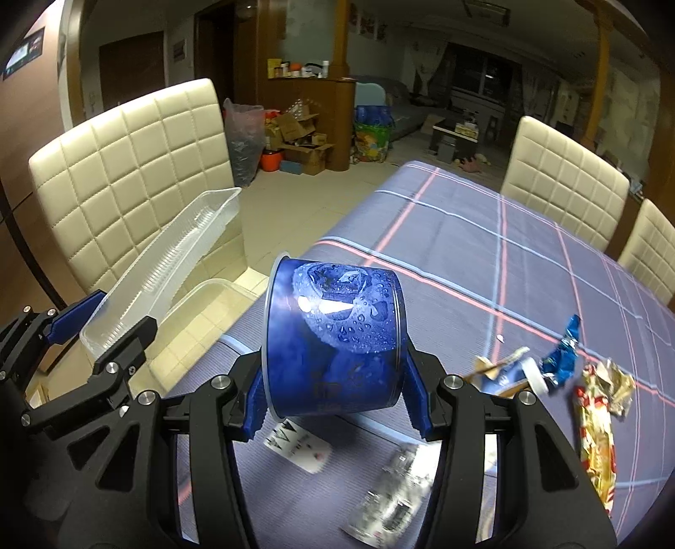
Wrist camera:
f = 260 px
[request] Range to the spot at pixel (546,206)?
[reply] Approximately 50.2 cm.
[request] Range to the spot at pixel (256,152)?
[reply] Approximately 202.2 cm.
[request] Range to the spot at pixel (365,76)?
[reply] Approximately 329.8 cm.
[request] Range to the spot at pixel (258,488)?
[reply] Approximately 12.4 cm.
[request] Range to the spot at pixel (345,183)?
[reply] Approximately 212.8 cm.
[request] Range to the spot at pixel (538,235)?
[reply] Approximately 37.6 cm.
